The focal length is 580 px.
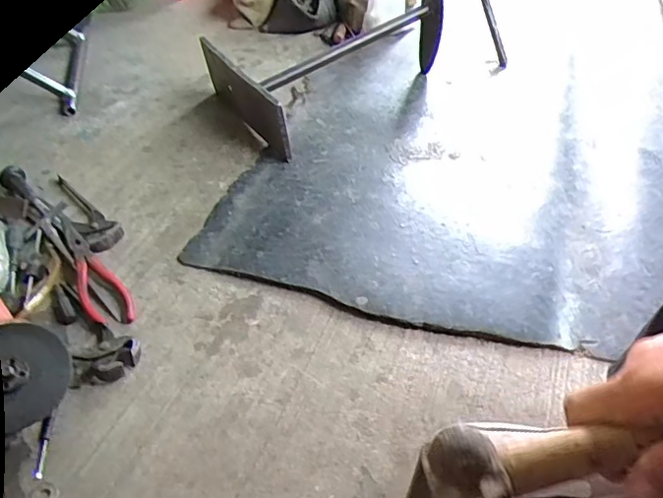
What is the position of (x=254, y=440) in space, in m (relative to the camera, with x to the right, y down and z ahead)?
(-0.073, 0.180, 0.541)

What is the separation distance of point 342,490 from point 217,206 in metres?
0.385

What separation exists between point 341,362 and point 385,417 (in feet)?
0.248

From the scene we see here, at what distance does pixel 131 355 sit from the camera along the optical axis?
0.567 m

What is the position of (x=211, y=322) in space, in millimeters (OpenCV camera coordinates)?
(-130, 80, 626)

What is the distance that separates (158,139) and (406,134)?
35.9cm

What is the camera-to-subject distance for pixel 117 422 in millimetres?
536

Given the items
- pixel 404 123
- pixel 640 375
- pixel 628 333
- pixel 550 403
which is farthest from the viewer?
pixel 404 123

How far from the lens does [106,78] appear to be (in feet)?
2.850

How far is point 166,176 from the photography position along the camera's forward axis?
2.516 feet

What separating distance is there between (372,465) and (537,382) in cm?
20.0

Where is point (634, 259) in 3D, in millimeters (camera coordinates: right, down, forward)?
(384, 13, 728)

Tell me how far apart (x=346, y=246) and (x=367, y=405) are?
210 mm

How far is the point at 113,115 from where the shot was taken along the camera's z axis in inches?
32.68

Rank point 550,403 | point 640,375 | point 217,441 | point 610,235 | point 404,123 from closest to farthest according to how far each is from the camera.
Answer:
point 640,375 → point 217,441 → point 550,403 → point 610,235 → point 404,123

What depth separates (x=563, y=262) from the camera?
0.722m

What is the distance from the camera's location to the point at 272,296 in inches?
25.89

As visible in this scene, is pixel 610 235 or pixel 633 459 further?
pixel 610 235

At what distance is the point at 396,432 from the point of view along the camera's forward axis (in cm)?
55.7

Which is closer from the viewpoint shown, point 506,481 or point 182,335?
point 506,481

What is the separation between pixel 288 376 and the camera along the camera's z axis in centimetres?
59.2

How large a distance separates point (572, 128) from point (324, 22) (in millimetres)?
446

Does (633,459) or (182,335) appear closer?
(633,459)
